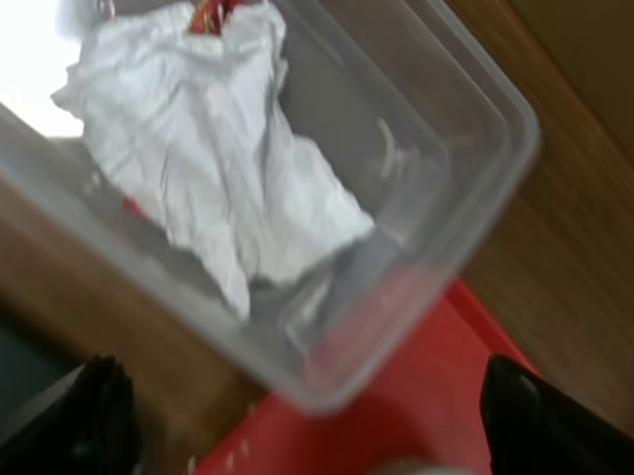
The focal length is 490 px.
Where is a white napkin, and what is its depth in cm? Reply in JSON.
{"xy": [171, 90], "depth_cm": 27.0}
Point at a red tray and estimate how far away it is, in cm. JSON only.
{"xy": [412, 416], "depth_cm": 34.6}
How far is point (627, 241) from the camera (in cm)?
40.1
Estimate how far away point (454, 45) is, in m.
0.241
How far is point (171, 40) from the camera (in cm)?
27.1
